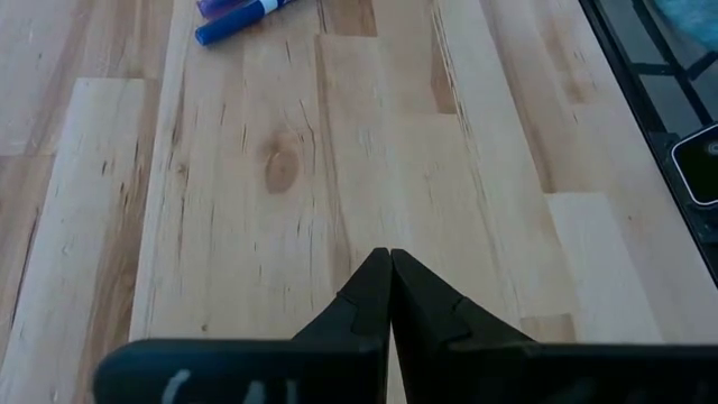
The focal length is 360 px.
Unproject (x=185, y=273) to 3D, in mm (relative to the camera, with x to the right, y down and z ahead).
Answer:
(-81, 31, 168)

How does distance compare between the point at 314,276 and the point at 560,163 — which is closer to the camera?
the point at 314,276

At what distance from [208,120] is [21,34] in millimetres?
116

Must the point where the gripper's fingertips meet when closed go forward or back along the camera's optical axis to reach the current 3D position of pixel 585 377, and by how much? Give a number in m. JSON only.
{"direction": "back", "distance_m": 0.074}

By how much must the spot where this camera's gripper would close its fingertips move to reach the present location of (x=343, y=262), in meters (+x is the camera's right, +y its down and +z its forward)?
(-0.019, 0.009, 0.073)

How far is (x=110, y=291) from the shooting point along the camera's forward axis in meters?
0.159

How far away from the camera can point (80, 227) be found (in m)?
0.168

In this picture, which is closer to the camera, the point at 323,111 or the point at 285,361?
the point at 285,361

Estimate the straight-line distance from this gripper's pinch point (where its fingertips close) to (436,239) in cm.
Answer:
9.2

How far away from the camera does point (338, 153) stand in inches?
8.16

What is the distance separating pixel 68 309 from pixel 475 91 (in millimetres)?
252

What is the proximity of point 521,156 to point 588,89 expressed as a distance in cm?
9.4

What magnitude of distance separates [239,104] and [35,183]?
0.105 metres

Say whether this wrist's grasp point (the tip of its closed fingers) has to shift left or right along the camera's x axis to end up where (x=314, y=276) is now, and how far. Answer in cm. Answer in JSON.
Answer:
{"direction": "left", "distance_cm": 3.3}

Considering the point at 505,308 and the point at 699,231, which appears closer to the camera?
the point at 505,308

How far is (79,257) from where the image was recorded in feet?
0.533

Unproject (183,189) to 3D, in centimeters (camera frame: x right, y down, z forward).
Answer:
(-9.0, -0.8, 18.3)

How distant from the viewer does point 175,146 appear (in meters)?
0.192

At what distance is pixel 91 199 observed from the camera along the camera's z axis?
6.83 inches

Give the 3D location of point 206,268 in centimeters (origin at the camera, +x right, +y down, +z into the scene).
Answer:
(-7.3, 3.0, 17.0)

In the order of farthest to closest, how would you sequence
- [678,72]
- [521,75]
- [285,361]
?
1. [678,72]
2. [521,75]
3. [285,361]

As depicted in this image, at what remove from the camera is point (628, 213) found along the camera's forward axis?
0.225 m

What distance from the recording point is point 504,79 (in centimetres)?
25.4

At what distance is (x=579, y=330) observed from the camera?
18.9 cm

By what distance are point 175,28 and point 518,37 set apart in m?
0.241

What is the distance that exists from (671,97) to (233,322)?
0.344 meters

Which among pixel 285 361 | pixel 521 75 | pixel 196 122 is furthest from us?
pixel 521 75
